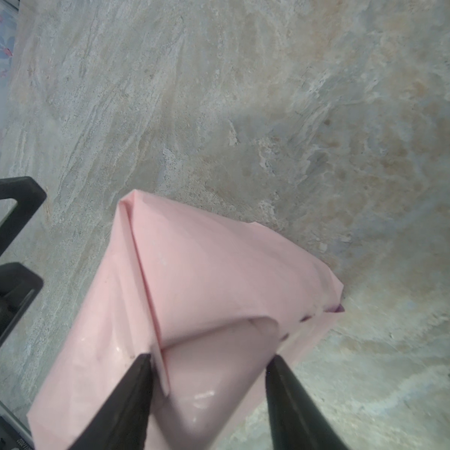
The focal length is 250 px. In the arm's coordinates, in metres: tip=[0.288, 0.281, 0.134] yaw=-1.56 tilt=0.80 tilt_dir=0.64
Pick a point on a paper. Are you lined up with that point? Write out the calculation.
Paper: pixel (174, 294)
Where the gripper would land, going straight down: (206, 369)
Offset right in the image ~ -0.008 m
Offset up in the image ~ 0.026 m
Image right, in the arm's axes = (cos(yaw), sin(yaw)) = (cos(-1.56), sin(-1.56)) = (0.011, -1.000)
Image up, in the arm's axes = (-sin(yaw), cos(yaw)) = (1.000, 0.011)
Move = offset right * image right + offset up * image up = -0.008 * (0.011, -1.000) + 0.026 * (1.000, 0.011) = (0.026, 0.008) m
Target = tip + move = (0.288, 0.281) + (0.026, 0.008) = (0.314, 0.289) m
Distance to move = sqrt(0.026**2 + 0.008**2) = 0.027 m
Lined up (within 0.02 m)? 0.027 >= 0.02, so no
